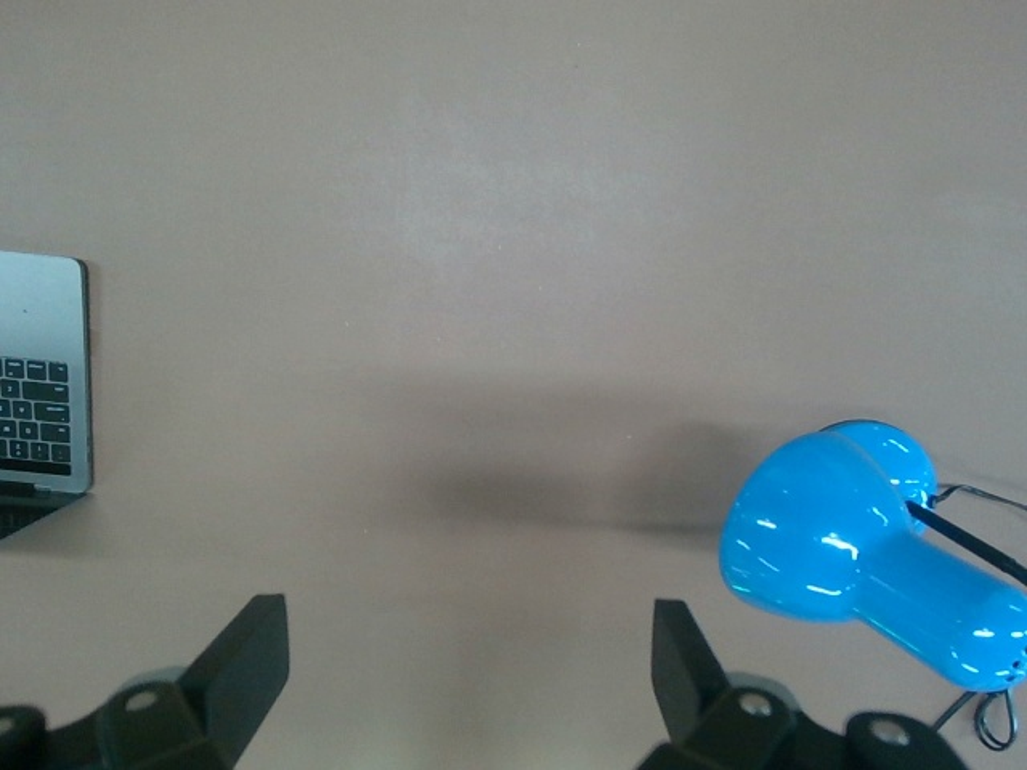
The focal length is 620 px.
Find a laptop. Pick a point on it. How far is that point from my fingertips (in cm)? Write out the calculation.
Where the fingertips would meet: at (476, 613), depth: about 16.4 cm
Laptop: at (44, 289), depth: about 52.6 cm
Forward = object depth - fingertip depth = 52.6 - 16.4 = 36.2 cm
Right of the fingertips: about -39.5 cm
Down from the fingertips: about -14.4 cm
Straight-line distance = sqrt(forward^2 + right^2 + down^2) = sqrt(36.2^2 + (-39.5)^2 + (-14.4)^2) = 55.5 cm
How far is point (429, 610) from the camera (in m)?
0.587
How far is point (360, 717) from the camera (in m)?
0.608
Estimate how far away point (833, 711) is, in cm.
60.3
